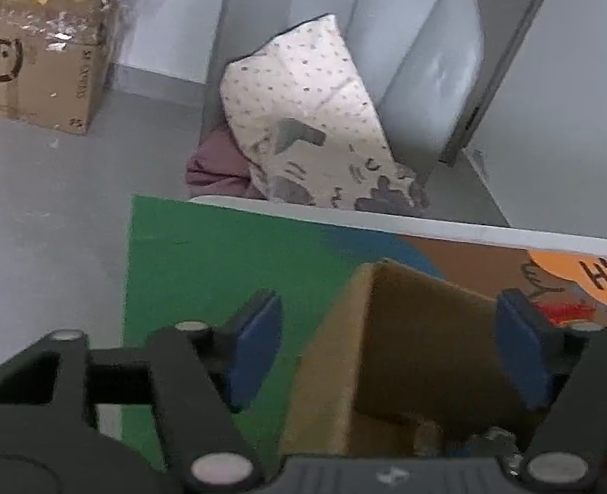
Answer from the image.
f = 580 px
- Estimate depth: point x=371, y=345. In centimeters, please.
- Approximately 26.4 cm.
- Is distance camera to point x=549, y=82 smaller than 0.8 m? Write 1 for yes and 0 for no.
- 0
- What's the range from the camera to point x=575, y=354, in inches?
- Approximately 3.8 in.
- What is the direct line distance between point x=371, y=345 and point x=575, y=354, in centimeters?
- Straight line: 16.9 cm.
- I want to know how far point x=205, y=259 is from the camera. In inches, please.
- 14.2 in.
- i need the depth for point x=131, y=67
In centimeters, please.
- 176.4 cm.
